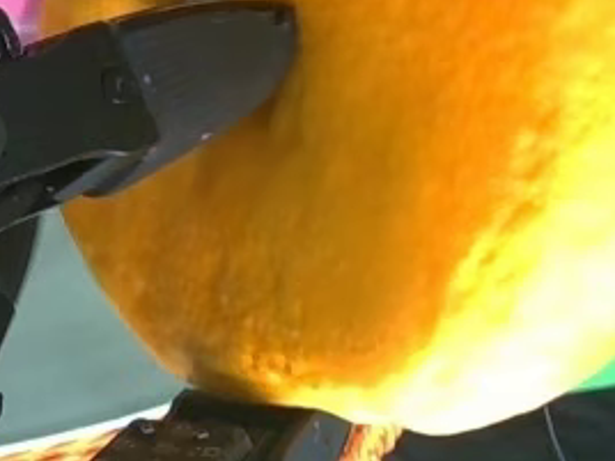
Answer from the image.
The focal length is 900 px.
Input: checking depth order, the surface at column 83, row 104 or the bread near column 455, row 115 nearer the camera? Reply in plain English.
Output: The surface at column 83, row 104 is the nearer one.
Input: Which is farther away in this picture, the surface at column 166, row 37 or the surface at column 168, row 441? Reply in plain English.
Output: It's the surface at column 168, row 441.
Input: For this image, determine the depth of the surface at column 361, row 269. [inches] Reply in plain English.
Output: 4.2 inches or so.
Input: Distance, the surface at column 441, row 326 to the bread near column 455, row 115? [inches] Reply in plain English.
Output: 1.0 inches
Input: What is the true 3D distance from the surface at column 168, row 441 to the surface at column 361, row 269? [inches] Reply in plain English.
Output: Best guess: 1.3 inches.
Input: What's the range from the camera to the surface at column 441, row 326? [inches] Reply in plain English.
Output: Somewhere near 4.1 inches.
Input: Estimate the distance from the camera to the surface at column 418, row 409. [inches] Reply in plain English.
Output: About 4.5 inches from the camera.
